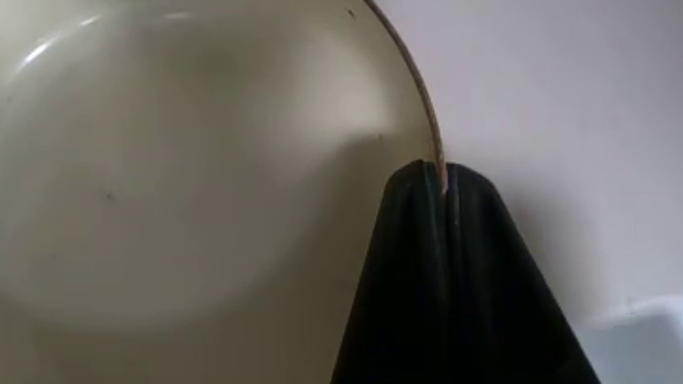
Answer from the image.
- Along the viewing direction, how far away is the surface at (x=271, y=46)?
- approximately 15.8 centimeters
- depth from camera for the surface at (x=189, y=213)
- approximately 16.4 centimeters
- From where this photo was taken, how far away is the surface at (x=187, y=42)?
- approximately 16.6 centimeters
